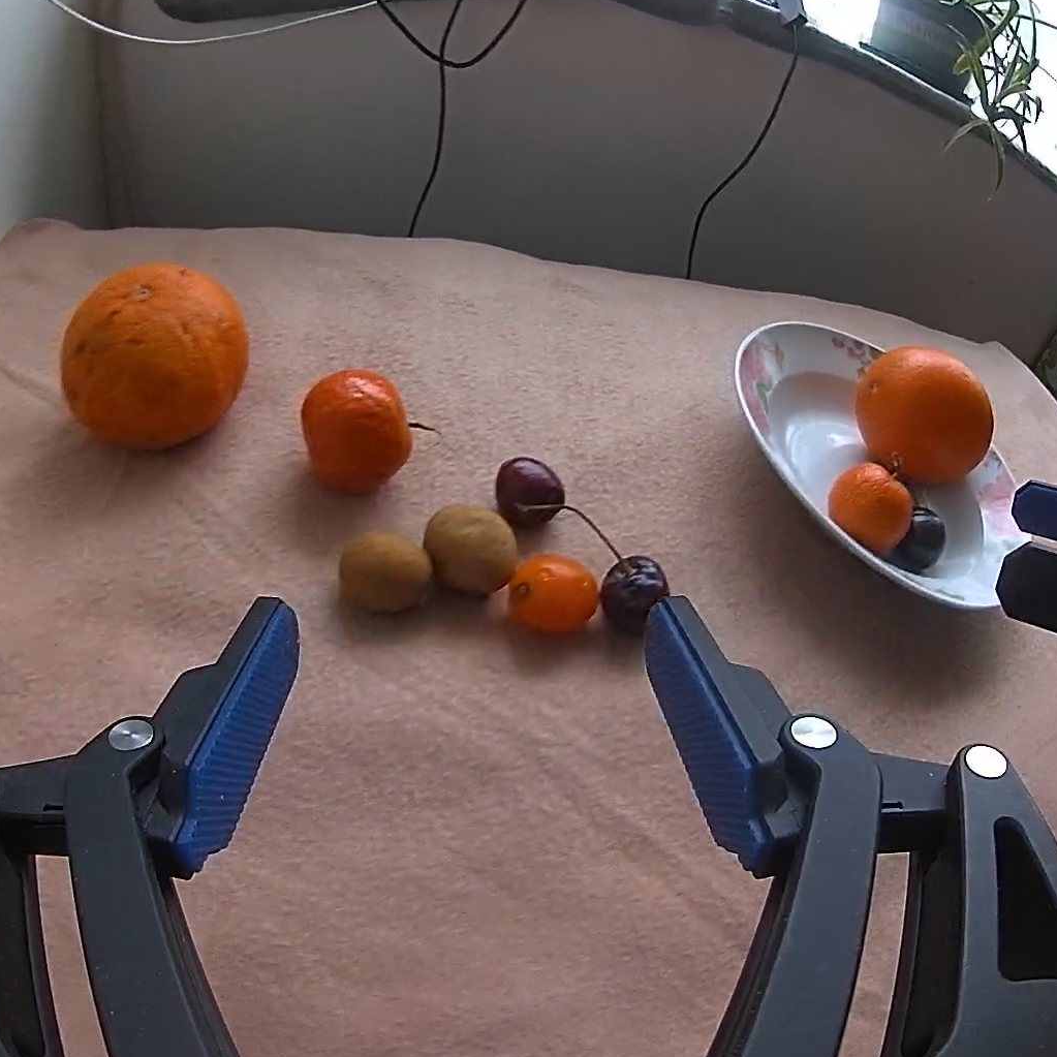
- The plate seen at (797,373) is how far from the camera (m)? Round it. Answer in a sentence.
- Along the camera's viewing axis, the plate seen at (797,373) is 0.29 metres out.
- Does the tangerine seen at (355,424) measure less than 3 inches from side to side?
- Yes.
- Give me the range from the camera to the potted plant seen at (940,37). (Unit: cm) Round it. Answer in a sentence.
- The potted plant seen at (940,37) lies at roughly 41 centimetres from the camera.
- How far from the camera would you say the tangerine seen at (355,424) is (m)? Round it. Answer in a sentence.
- Relative to the camera, the tangerine seen at (355,424) sits at a depth of 0.20 metres.
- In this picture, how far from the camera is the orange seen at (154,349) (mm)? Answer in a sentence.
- The orange seen at (154,349) sits 186 millimetres from the camera.
